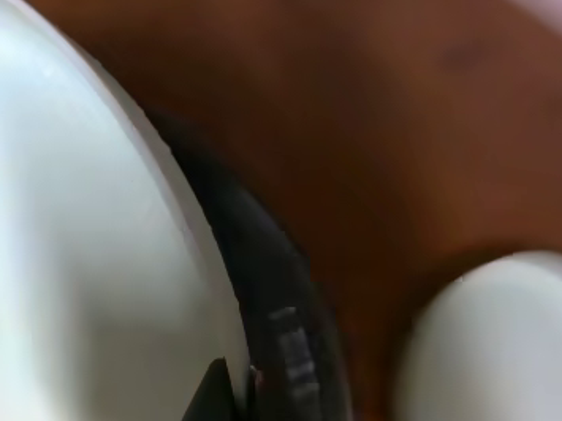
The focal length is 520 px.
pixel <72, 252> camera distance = 4.0 inches
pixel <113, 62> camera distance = 10.9 inches
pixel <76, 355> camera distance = 4.3 inches
